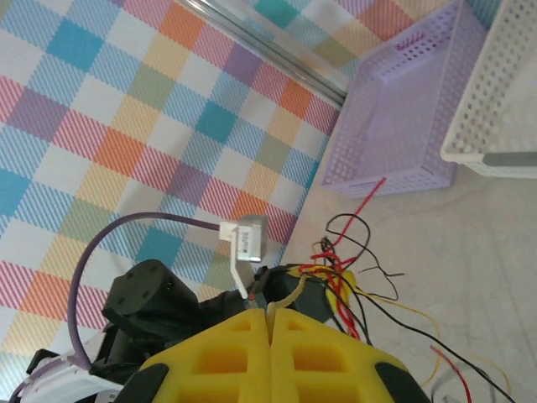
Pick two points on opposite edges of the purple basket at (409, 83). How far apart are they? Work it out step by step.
True span: about 33.7 cm
Edge pixels: (384, 193), (424, 18)
Span in pixels = sqrt((424 - 384)^2 + (193 - 18)^2) = 180 px
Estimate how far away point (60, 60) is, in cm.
71.1
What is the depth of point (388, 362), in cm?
6.4
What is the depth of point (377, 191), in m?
0.612
